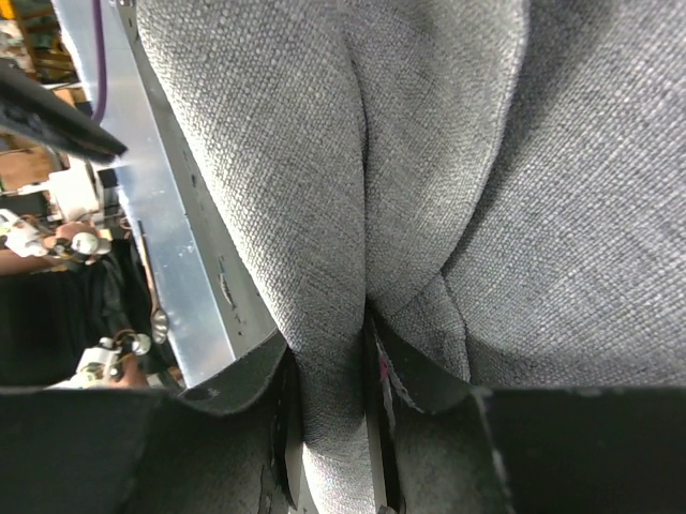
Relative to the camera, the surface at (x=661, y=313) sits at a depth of 7.2 centimetres.
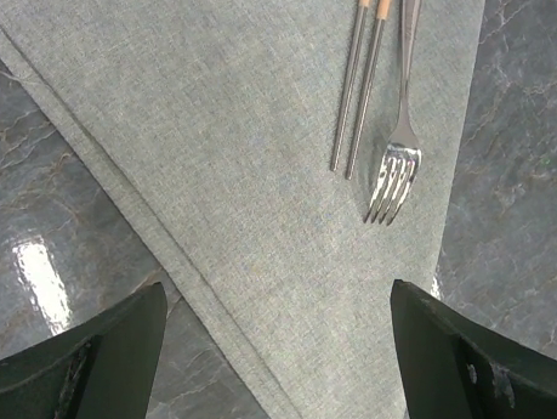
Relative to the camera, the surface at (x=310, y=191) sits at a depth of 30.2 centimetres.
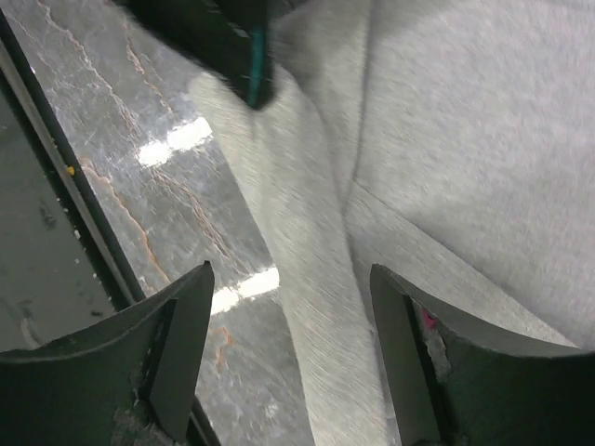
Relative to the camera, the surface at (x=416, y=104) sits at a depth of 20.3 centimetres.
